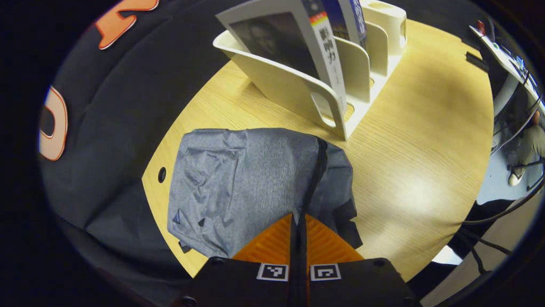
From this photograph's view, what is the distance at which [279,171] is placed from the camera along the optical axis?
0.269m

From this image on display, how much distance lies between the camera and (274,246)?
0.308ft

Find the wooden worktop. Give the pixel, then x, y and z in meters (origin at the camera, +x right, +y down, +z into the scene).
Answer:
(423, 131), at (0.252, -0.042, 0.204)

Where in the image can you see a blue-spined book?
(345, 8)

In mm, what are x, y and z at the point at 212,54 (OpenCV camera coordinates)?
(-227, -393, 486)

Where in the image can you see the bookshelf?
(294, 86)

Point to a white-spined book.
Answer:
(284, 38)

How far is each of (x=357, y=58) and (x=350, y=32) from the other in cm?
5.2

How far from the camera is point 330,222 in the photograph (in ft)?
0.676

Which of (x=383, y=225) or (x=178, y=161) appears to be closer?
(x=383, y=225)

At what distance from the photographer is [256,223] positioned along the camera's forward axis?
0.855ft

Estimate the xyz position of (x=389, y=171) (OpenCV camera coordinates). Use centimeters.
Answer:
(18.0, 3.3, 21.7)

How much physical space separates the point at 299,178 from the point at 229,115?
0.924 feet

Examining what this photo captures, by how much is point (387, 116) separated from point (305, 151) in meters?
0.167

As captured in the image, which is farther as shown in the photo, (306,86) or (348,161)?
(348,161)

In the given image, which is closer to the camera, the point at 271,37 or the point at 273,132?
the point at 271,37

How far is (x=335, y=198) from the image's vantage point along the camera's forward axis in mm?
218

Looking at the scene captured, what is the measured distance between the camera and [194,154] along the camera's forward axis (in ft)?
1.252

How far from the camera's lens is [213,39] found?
1.445 ft

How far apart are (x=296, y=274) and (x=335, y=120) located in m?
0.214

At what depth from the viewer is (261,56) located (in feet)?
0.808
